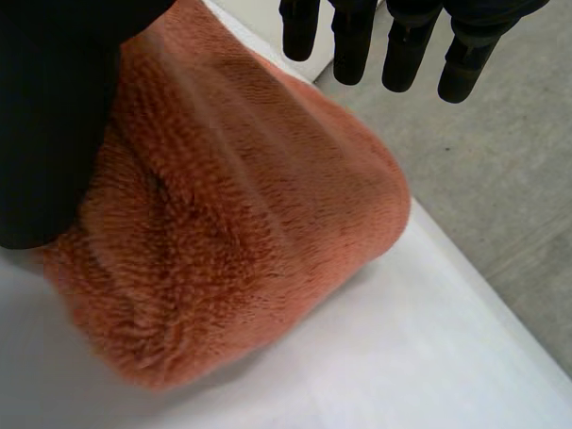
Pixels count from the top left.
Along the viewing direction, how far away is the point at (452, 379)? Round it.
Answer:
Approximately 22 centimeters.
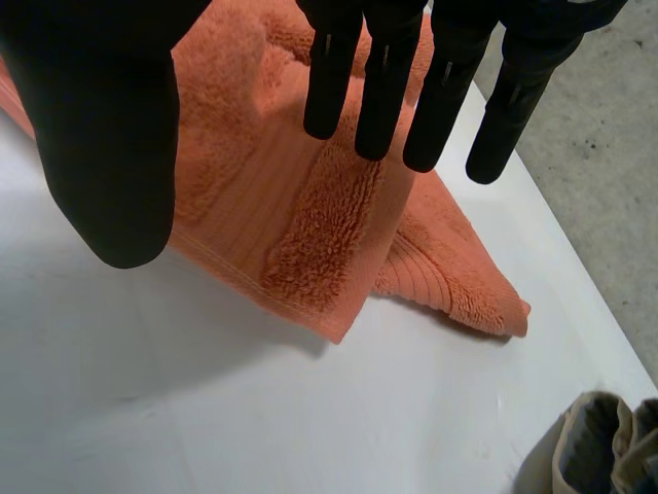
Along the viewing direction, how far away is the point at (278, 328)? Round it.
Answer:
Approximately 16 centimeters.
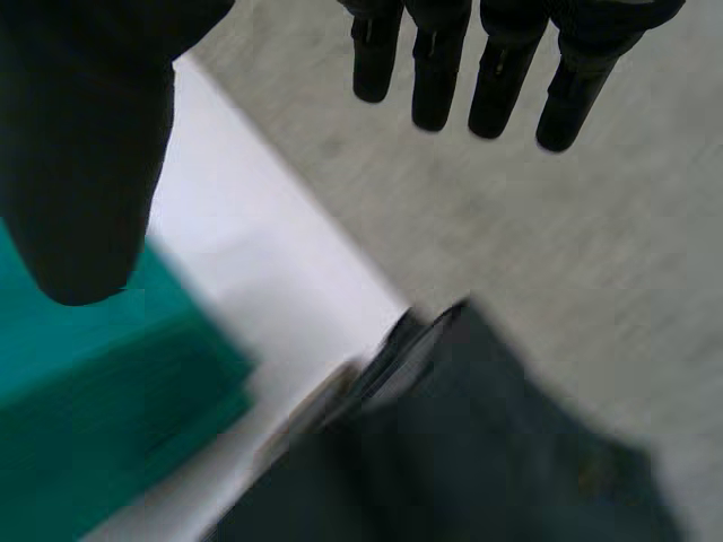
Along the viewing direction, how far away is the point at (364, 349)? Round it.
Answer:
Approximately 50 centimeters.
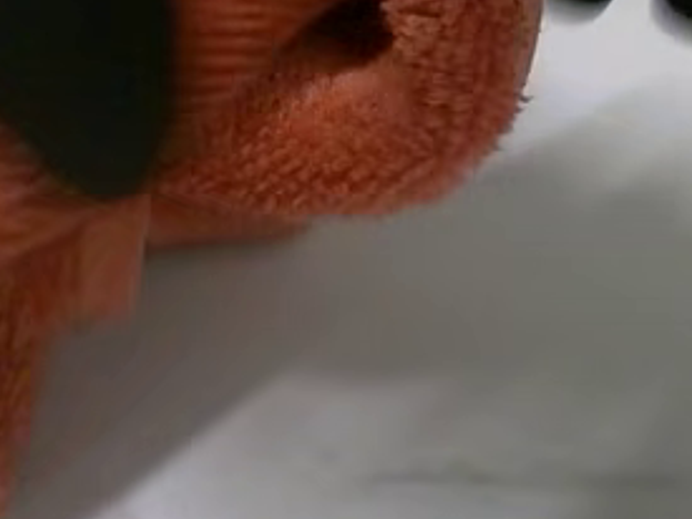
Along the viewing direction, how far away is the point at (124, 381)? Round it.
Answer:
Approximately 15 centimeters.
